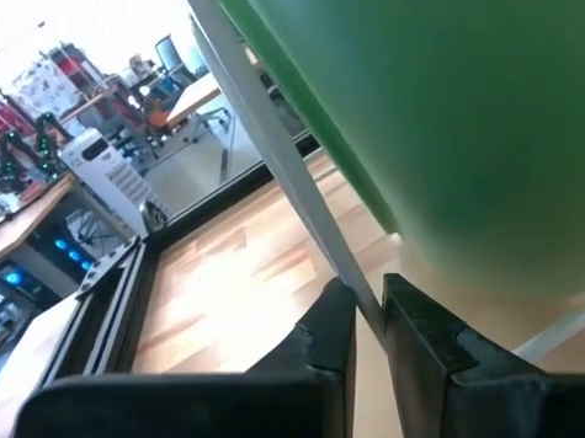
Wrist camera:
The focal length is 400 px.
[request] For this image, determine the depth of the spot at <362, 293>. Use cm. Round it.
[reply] 9 cm
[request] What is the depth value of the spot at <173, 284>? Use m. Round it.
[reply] 0.36 m
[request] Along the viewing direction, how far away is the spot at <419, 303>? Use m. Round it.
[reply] 0.08 m
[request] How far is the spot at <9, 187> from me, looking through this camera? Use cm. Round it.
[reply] 310 cm
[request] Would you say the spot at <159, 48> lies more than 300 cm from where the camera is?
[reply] yes
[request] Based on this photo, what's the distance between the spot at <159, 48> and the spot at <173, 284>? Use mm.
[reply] 4316 mm
